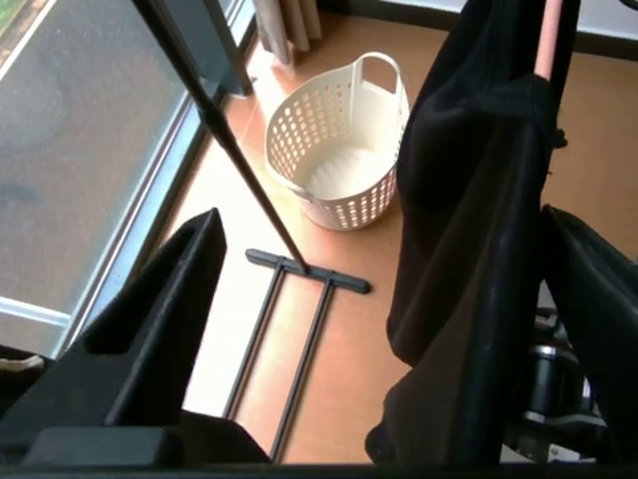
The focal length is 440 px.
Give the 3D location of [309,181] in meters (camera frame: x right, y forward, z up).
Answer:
(-0.030, 1.437, 0.192)

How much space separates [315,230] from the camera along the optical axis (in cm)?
140.4

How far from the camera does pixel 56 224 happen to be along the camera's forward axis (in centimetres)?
123.5

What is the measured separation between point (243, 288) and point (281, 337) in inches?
7.88

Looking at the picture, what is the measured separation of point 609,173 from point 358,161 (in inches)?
31.38

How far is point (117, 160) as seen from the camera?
1.382m

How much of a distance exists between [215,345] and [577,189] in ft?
3.972

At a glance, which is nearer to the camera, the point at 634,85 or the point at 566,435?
the point at 566,435

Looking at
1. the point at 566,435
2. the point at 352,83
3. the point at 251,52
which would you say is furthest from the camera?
the point at 251,52

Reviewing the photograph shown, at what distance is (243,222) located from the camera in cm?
146.0

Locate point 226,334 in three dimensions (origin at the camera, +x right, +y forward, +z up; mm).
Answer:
(-277, 1332, -287)

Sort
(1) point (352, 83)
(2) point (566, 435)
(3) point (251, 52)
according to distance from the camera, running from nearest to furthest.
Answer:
(2) point (566, 435) < (1) point (352, 83) < (3) point (251, 52)

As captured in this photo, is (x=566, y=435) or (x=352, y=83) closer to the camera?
(x=566, y=435)

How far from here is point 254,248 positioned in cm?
141.7

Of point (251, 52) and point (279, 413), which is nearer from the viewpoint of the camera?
point (279, 413)

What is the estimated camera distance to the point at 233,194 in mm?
1504

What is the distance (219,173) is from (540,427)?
1226mm

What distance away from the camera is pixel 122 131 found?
4.485ft

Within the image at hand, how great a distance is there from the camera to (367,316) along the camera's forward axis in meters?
1.280

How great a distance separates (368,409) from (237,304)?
1.656 ft

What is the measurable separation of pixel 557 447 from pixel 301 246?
0.868m

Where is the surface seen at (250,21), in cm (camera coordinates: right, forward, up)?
(-26.1, 168.5, 83.9)

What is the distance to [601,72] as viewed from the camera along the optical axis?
142.6 centimetres
